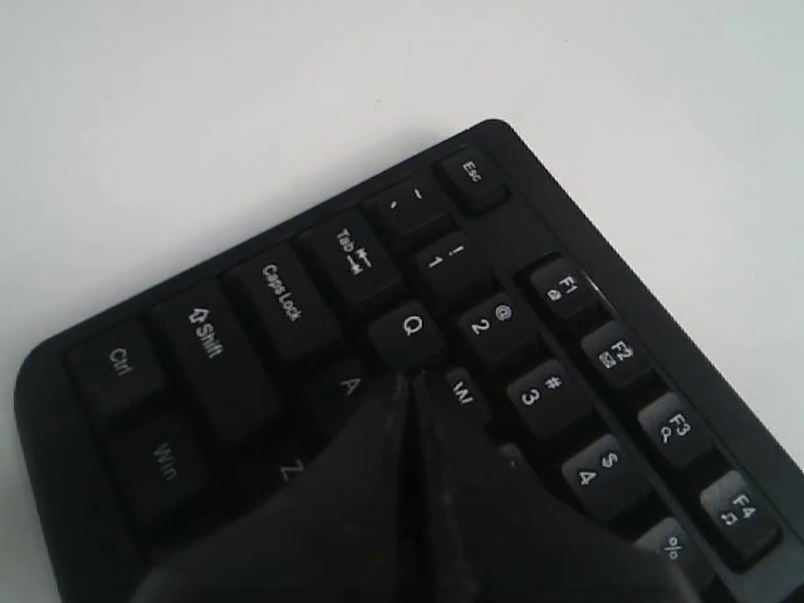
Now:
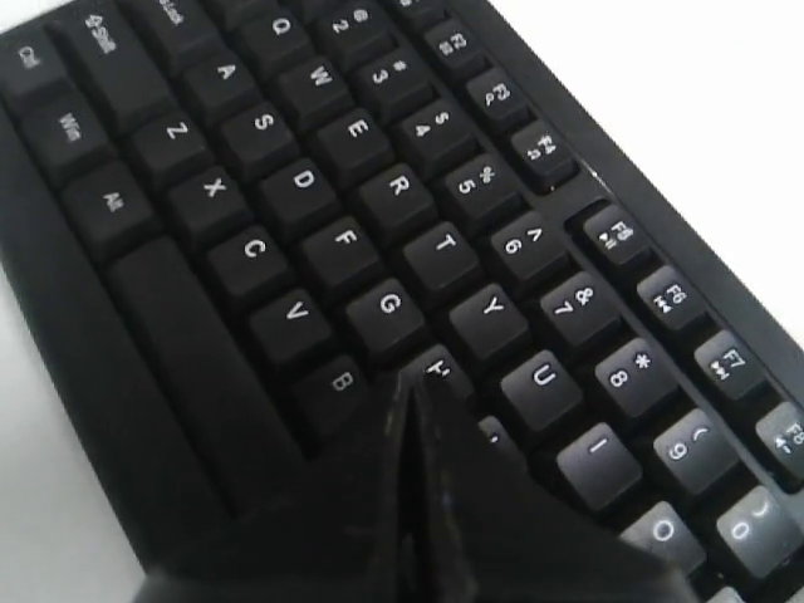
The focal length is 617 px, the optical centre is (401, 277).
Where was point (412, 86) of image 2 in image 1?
[569, 412]
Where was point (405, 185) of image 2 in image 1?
hidden
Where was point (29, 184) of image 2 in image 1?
[112, 534]
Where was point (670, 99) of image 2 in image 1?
out of view
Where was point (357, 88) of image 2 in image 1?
[501, 411]
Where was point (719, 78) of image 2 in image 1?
out of view
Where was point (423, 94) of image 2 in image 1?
[582, 422]
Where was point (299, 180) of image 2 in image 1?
hidden
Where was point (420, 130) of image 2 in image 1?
[583, 476]
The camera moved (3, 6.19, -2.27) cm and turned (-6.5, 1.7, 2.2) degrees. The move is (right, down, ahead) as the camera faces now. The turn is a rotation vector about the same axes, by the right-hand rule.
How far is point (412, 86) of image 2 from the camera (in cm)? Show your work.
In image 1: (569, 412)
Lens distortion: small
With the camera's turn undone = (569, 412) rotated by (6.5, -1.7, -2.2) degrees = (550, 333)
Shift in y = 333 - 86 = 247 px
Pixels from centre = 333 - 277 = 56 px
Depth = (focal length * move down - pixels from centre * move ahead) / shift = (617 * 6.19 - 56 * (-2.27)) / 247 = (3819.23 - (-127.12)) / 247 = 3946.35 / 247 = 16.0 cm
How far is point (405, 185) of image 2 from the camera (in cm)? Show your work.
In image 1: hidden, so can't triangulate
Depth by eye ~ 15.1 cm
